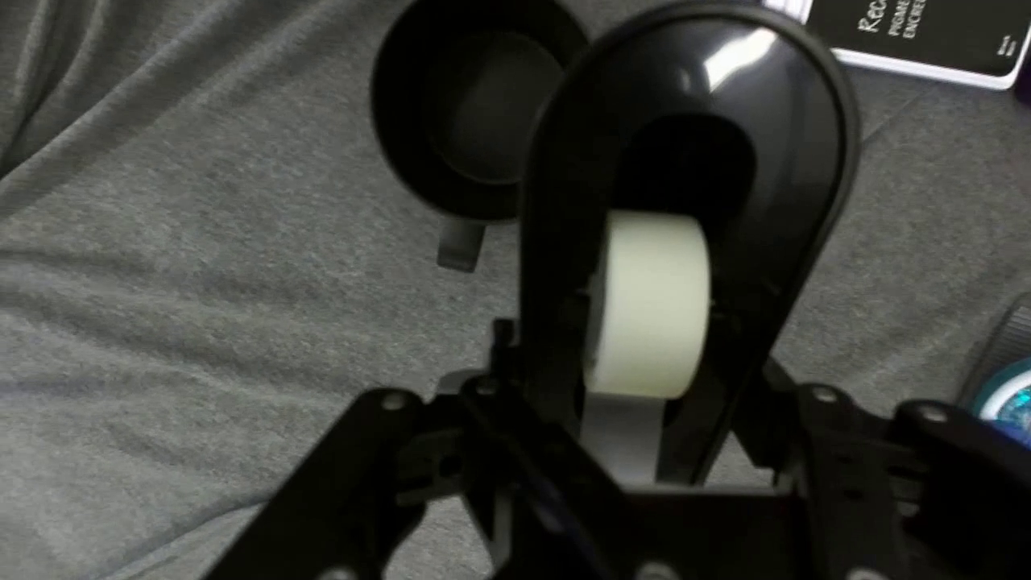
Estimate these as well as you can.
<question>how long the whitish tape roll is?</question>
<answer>Physically, the whitish tape roll is about 0.045 meters in length.</answer>
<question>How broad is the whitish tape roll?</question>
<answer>To grasp the whitish tape roll, the gripper must open about 0.027 meters.</answer>
